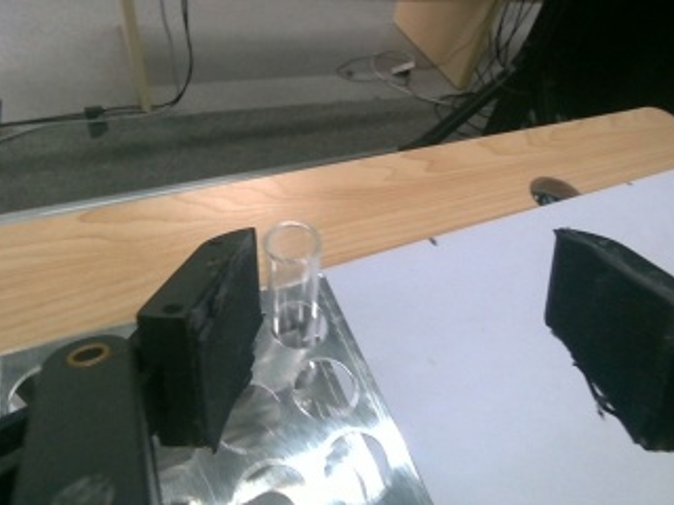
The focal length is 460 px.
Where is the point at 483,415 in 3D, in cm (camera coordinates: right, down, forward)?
(7.0, 7.8, 21.6)

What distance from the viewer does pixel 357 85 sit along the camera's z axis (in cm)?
171.1

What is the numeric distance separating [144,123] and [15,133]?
0.329 m

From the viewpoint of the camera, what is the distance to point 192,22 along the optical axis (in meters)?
1.841

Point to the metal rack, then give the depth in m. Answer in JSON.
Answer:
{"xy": [333, 419], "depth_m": 0.131}

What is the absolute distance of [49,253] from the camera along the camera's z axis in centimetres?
26.5

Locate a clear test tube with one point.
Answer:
[293, 285]

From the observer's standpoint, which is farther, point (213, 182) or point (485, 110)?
point (485, 110)

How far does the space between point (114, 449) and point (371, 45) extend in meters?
2.104

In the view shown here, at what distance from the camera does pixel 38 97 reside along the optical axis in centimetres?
140.7

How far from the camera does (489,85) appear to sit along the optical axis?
1404 mm

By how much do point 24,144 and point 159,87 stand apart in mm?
434

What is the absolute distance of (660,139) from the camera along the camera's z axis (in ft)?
1.487

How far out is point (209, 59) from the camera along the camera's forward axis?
1677mm

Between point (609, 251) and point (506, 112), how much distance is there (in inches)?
58.98

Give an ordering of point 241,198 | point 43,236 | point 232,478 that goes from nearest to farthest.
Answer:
1. point 232,478
2. point 43,236
3. point 241,198

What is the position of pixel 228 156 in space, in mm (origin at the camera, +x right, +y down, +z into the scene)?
(-315, -280, 1352)

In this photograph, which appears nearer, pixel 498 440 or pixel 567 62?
pixel 498 440

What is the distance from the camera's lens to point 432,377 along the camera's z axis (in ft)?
0.737
